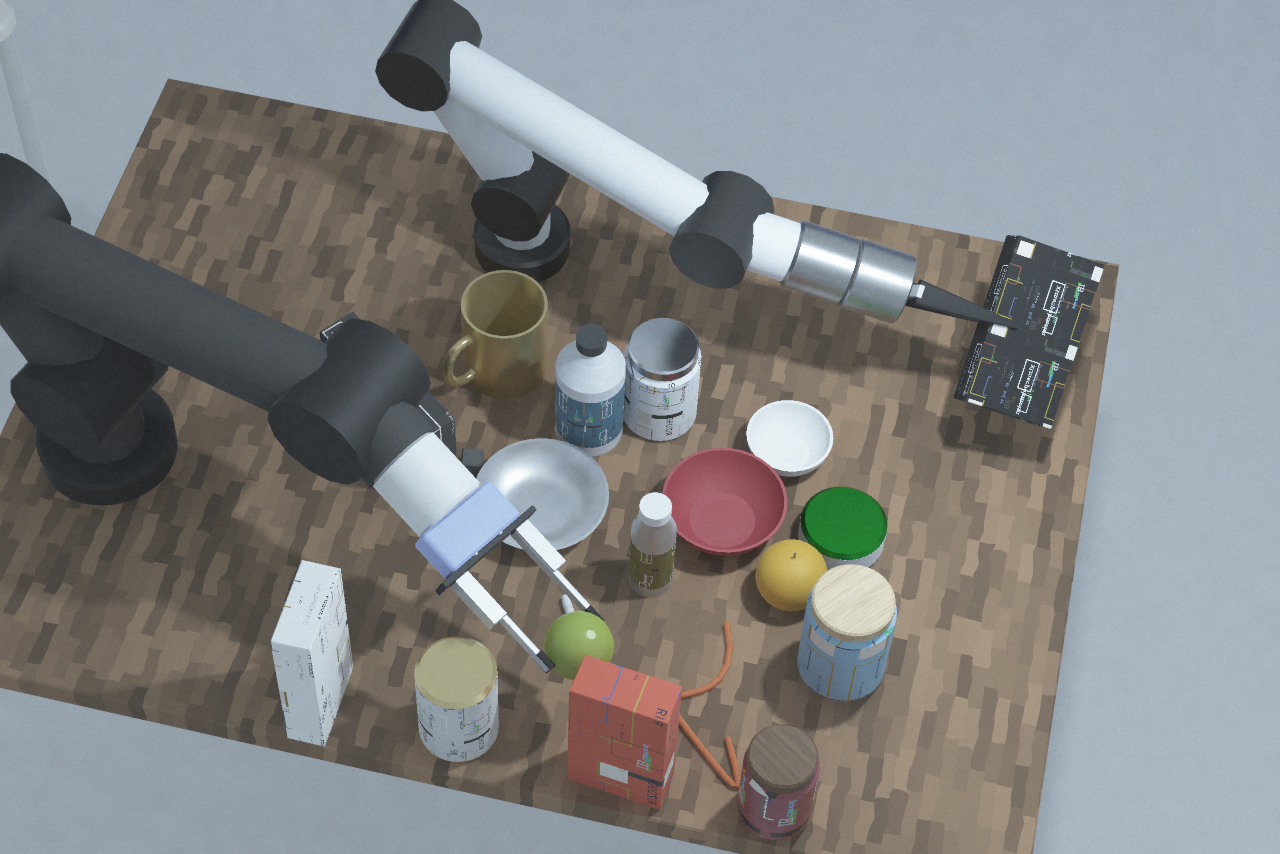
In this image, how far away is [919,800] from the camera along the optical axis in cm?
222.3

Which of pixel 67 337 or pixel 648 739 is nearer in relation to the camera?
pixel 648 739

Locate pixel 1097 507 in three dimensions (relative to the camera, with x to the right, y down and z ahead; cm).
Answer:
(67.2, 11.8, 355.5)

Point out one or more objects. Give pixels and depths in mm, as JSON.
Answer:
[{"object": "can", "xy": [844, 526], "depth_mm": 2352}]

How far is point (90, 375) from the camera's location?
225.8 centimetres

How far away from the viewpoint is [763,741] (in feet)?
7.002

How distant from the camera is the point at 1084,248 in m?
3.840

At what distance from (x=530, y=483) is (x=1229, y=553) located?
1.477m

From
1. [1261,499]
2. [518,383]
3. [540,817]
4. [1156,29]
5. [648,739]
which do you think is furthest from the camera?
[1156,29]

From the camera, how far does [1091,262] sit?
236.8 cm

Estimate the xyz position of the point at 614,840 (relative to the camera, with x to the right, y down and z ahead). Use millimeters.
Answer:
(-34, 550, 3221)

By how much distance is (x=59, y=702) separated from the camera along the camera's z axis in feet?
10.866

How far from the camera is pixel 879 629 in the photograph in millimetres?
2185

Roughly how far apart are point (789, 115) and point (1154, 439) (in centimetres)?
82.7

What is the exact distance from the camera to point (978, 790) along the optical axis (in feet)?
7.319

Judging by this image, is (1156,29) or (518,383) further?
(1156,29)

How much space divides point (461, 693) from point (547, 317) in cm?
44.9

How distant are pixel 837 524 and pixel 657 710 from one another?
358mm
